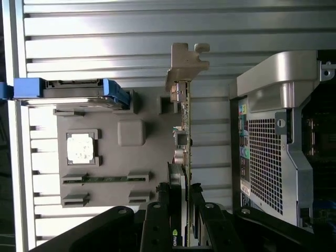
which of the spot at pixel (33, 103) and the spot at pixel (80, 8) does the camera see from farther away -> the spot at pixel (80, 8)
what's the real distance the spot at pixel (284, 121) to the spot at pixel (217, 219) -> about 17.0 cm
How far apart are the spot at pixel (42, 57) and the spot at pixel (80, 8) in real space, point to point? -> about 11.1 cm
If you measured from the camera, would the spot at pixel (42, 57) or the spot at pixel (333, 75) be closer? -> the spot at pixel (333, 75)
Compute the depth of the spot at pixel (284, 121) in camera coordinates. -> about 22.0 cm
